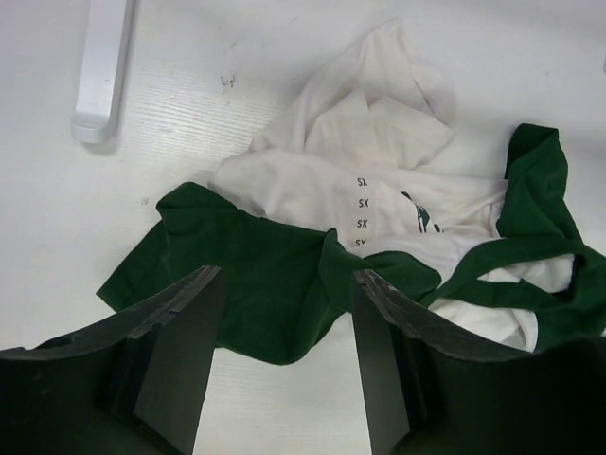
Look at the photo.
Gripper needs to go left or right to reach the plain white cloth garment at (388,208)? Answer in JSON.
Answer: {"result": "right"}
